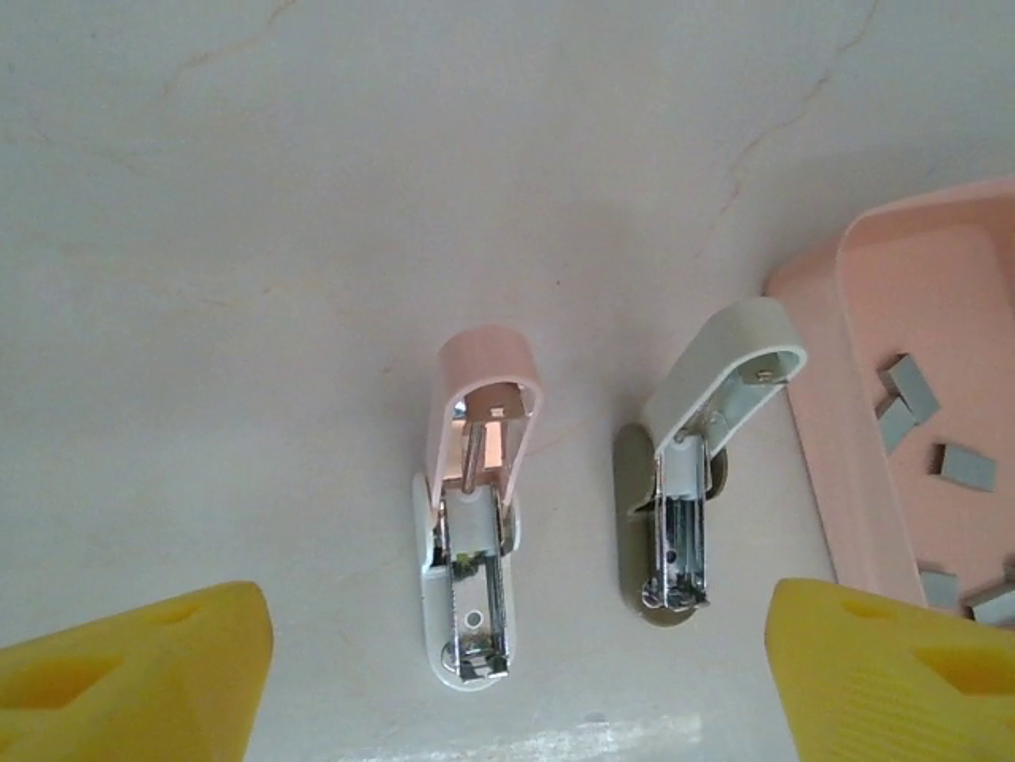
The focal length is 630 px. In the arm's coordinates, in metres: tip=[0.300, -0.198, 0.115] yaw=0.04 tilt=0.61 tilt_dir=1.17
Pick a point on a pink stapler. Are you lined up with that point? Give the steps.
Pink stapler: at (473, 532)
Spot straight below the gripper: (435, 536)
Gap right in the image ≈ 0.011 m
Gap up in the image ≈ 0.001 m
Image right, in the arm's axes = (cos(yaw), sin(yaw)) = (cos(0.04), sin(0.04)) = (0.999, 0.040)
Image up, in the arm's axes = (-sin(yaw), cos(yaw)) = (-0.040, 0.999)
Move = gap right × image right + gap up × image up = 0.011 × (0.999, 0.040) + 0.001 × (-0.040, 0.999) = (0.011, 0.001) m
Goal = tip + move = (0.300, -0.198) + (0.011, 0.001) = (0.311, -0.197) m
Distance to move = √(0.011² + 0.001²) = 0.011 m
Lined up (within 0.02 m)? 0.011 < 0.02, so yes
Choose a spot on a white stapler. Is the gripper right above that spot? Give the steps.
White stapler: at (698, 477)
Spot straight below the gripper: (435, 536)
Gap right in the image ≈ 0.081 m
Gap up in the image ≈ 0.014 m
Image right, in the arm's axes = (cos(yaw), sin(yaw)) = (cos(0.04), sin(0.04)) = (0.999, 0.040)
Image up, in the arm's axes = (-sin(yaw), cos(yaw)) = (-0.040, 0.999)
Move = gap right × image right + gap up × image up = 0.081 × (0.999, 0.040) + 0.014 × (-0.040, 0.999) = (0.080, 0.017) m
Goal = tip + move = (0.300, -0.198) + (0.080, 0.017) = (0.380, -0.181) m
Distance to move = √(0.080² + 0.017²) = 0.082 m
Lined up (within 0.02 m)? 0.082 ≥ 0.02, so no
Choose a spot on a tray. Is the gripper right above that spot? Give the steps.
Tray: at (890, 270)
Spot straight below the gripper: (435, 536)
Gap right in the image ≈ 0.182 m
Gap up in the image ≈ 0.090 m
Image right, in the arm's axes = (cos(yaw), sin(yaw)) = (cos(0.04), sin(0.04)) = (0.999, 0.040)
Image up, in the arm's axes = (-sin(yaw), cos(yaw)) = (-0.040, 0.999)
Move = gap right × image right + gap up × image up = 0.182 × (0.999, 0.040) + 0.090 × (-0.040, 0.999) = (0.178, 0.097) m
Goal = tip + move = (0.300, -0.198) + (0.178, 0.097) = (0.478, -0.101) m
Distance to move = √(0.178² + 0.097²) = 0.203 m
Lined up (within 0.02 m)? 0.203 ≥ 0.02, so no
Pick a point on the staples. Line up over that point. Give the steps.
Staples: at (963, 467)
Spot straight below the gripper: (435, 536)
Gap right in the image ≈ 0.206 m
Gap up in the image ≈ 0.013 m
Image right, in the arm's axes = (cos(yaw), sin(yaw)) = (cos(0.04), sin(0.04)) = (0.999, 0.040)
Image up, in the arm's axes = (-sin(yaw), cos(yaw)) = (-0.040, 0.999)
Move = gap right × image right + gap up × image up = 0.206 × (0.999, 0.040) + 0.013 × (-0.040, 0.999) = (0.205, 0.021) m
Goal = tip + move = (0.300, -0.198) + (0.205, 0.021) = (0.505, -0.177) m
Distance to move = √(0.205² + 0.021²) = 0.206 m
Lined up before moving (within 0.02 m)? 0.206 ≥ 0.02, so no
